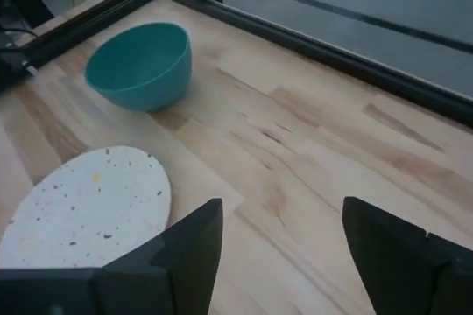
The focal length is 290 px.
What about the speckled white plate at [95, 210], within 57 cm of the jaw tips?
Yes
